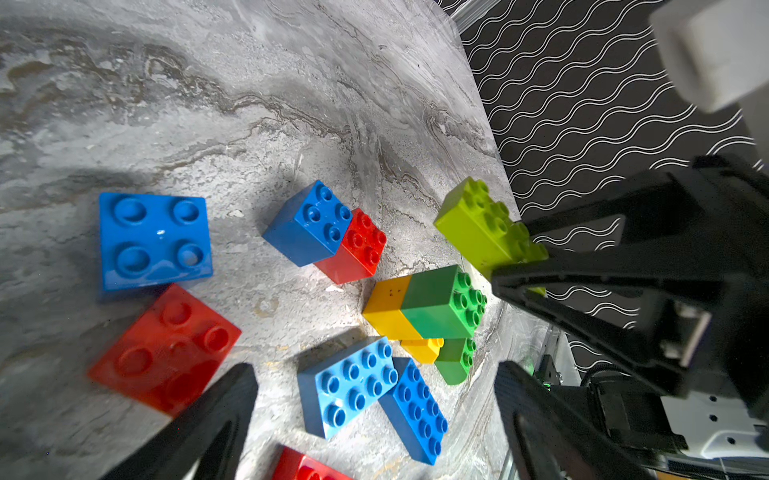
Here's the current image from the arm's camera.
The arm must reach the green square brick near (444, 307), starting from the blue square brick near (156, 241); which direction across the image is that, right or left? right
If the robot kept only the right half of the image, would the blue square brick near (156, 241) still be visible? no
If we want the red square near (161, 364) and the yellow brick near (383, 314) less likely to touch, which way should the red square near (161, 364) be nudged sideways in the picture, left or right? left
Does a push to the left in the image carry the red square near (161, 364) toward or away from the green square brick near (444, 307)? away from
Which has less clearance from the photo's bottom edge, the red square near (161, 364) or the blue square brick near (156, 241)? the red square
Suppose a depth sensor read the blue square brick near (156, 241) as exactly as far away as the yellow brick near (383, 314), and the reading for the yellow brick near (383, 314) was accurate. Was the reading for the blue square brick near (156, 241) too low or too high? too high
